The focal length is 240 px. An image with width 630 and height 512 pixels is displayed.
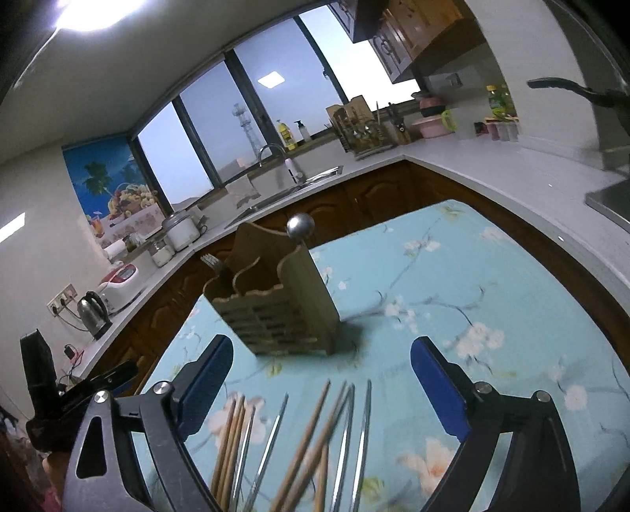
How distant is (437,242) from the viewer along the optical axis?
399 mm

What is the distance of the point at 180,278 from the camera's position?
4.339 ft

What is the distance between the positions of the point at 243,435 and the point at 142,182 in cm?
255.5

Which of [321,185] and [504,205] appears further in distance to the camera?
[321,185]

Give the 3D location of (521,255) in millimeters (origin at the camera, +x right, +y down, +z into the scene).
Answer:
(297, -23, 268)

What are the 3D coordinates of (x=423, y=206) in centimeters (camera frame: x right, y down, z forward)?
(54.2, -33.1, 115.9)

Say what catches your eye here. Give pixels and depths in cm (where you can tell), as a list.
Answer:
- wooden utensil holder (275, 303): 27.0 cm
- white counter (491, 157): 51.3 cm
- kettle (92, 310)

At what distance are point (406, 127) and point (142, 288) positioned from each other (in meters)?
1.939

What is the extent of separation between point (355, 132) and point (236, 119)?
1071mm

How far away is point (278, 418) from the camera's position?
241 millimetres

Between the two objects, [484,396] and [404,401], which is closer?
[484,396]

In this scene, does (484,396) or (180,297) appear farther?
(180,297)

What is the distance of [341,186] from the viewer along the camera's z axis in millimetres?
1198

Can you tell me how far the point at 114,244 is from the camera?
1.333 m

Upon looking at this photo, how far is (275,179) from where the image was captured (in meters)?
1.739

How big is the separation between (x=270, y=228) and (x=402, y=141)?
1.014 m

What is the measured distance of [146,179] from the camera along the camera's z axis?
188.7cm

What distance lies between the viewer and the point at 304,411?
238 millimetres
